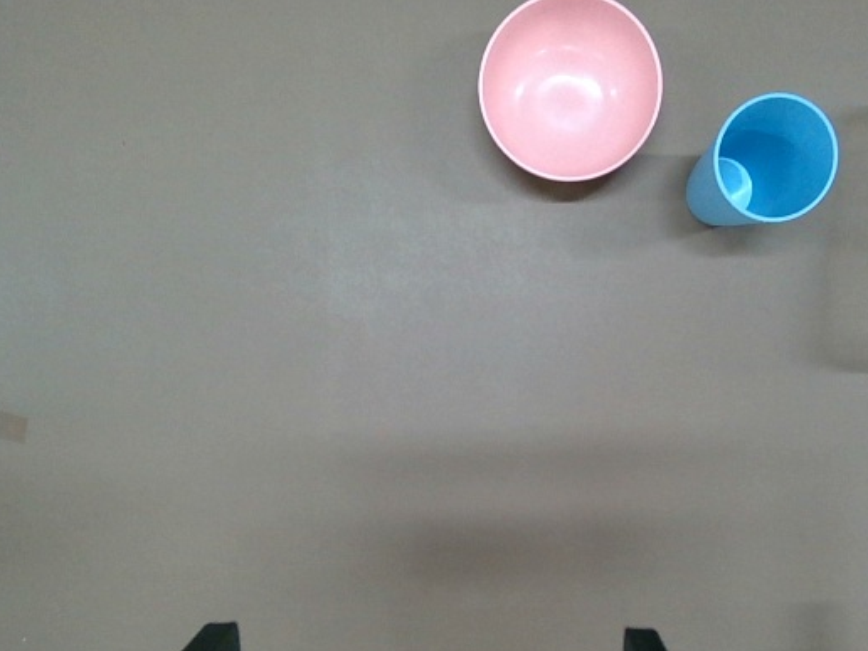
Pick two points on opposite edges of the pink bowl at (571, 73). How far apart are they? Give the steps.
Real span ~ 13.5 cm
Opposite edges: (480, 89), (661, 89)
Apparent span = 661 - 480 = 181 px
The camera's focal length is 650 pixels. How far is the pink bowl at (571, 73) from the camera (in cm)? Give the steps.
Distance from the camera = focal length * real span / apparent span = 650 * 13.5 / 181 = 48.5 cm
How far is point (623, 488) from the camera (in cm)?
56.2
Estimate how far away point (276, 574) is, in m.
0.57
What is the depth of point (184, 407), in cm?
55.5
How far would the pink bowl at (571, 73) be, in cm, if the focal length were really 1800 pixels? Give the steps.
Distance from the camera = focal length * real span / apparent span = 1800 * 13.5 / 181 = 134.3 cm
